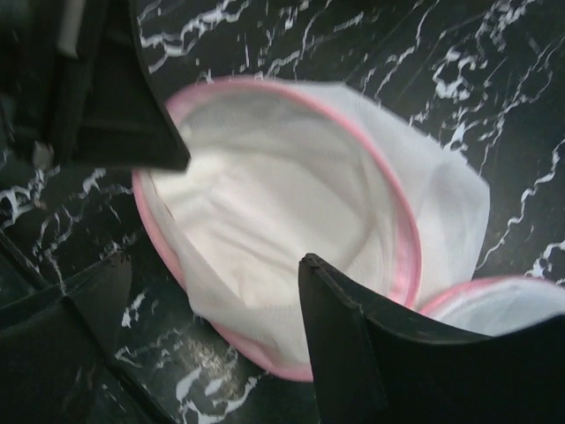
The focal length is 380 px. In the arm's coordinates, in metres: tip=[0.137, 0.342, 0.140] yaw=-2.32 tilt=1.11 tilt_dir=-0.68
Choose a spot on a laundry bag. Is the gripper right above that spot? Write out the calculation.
Laundry bag: pixel (315, 177)
Going straight down, the gripper lands at: (241, 281)
Gap right in the image ≈ 0.050 m
Gap up in the image ≈ 0.056 m
Image right, in the arm's axes = (cos(yaw), sin(yaw)) = (cos(-2.32), sin(-2.32)) = (-0.681, -0.732)
Image up, in the arm's axes = (-sin(yaw), cos(yaw)) = (0.732, -0.681)
Move = gap right · image right + gap up · image up = 0.050 · (-0.681, -0.732) + 0.056 · (0.732, -0.681) = (0.007, -0.075) m
New position = tip + move = (0.137, 0.342) + (0.007, -0.075) = (0.144, 0.267) m
Distance to move = √(0.007² + (-0.075)²) = 0.075 m
Lined up (within 0.02 m)? 0.075 ≥ 0.02, so no
